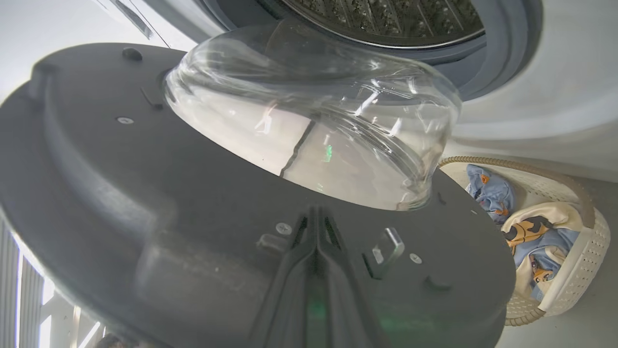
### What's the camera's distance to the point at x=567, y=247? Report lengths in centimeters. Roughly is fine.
31 centimeters

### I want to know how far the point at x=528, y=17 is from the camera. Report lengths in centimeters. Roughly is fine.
13 centimeters

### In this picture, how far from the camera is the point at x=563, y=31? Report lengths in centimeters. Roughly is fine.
12 centimeters

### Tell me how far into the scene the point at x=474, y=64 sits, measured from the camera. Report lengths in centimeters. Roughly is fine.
25 centimeters

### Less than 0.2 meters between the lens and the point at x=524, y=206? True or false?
false

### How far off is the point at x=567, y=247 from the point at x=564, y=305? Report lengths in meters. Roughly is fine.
0.08 meters

